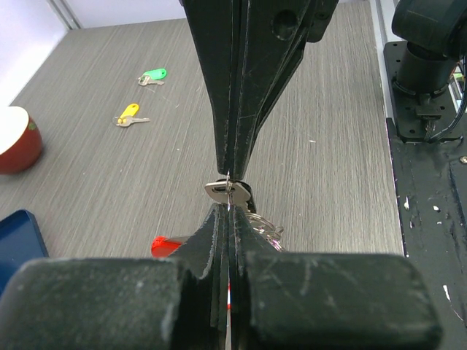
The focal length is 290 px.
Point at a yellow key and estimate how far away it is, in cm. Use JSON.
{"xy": [130, 111], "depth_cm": 49.2}
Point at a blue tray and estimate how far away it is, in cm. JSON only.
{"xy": [22, 243], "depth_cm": 38.4}
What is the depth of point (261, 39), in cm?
9.8
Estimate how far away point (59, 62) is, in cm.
63.6
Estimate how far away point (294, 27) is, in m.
0.095
